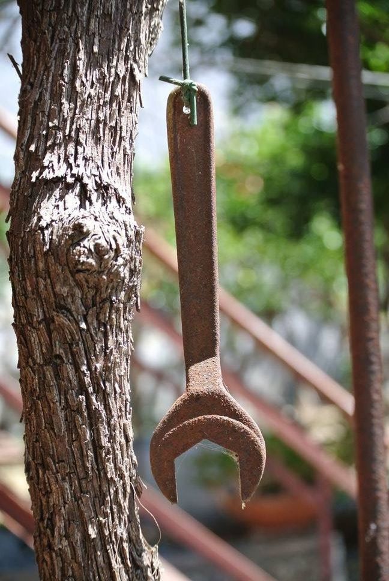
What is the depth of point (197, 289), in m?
1.148
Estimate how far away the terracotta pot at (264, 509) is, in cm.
484.0
